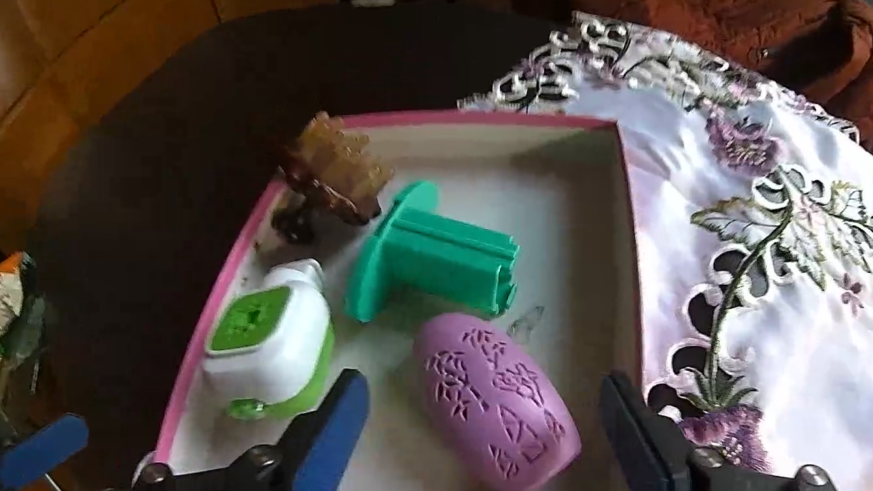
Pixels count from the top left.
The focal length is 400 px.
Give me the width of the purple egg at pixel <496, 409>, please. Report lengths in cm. 4.0
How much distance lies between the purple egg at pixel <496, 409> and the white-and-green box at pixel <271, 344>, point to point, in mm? 78
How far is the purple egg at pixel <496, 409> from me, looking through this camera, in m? 0.121
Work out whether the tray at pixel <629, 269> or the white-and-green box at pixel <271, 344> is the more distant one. tray
